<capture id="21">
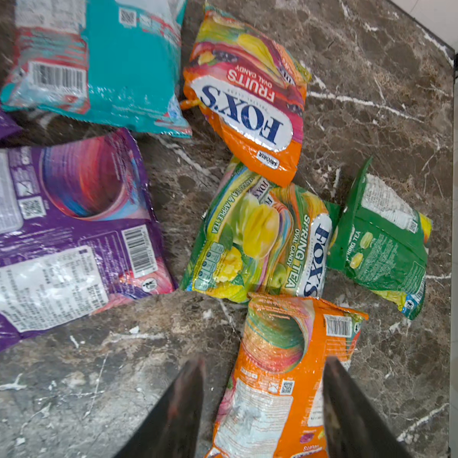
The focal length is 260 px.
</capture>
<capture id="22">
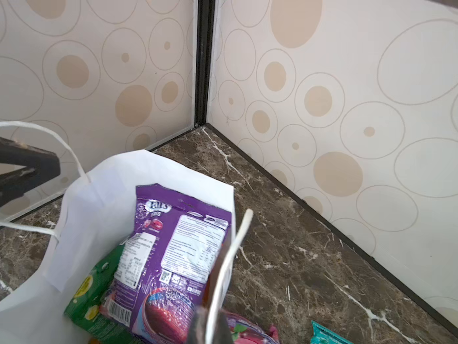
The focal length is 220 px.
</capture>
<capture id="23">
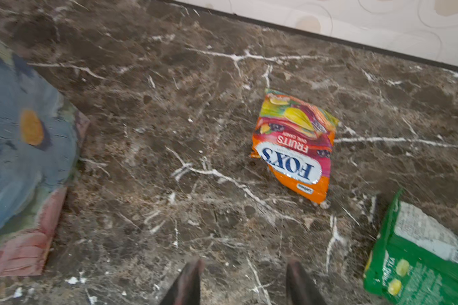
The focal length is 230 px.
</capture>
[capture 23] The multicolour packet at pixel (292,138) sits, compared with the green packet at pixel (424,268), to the left in the photo.
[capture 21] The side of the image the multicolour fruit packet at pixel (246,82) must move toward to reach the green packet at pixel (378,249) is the right.
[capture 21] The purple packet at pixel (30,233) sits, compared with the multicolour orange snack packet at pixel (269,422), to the left in the photo.
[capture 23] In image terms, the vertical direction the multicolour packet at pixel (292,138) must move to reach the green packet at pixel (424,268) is down.
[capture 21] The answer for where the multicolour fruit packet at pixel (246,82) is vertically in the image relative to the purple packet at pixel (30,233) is up.
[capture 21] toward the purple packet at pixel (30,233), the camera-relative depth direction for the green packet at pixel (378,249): closer
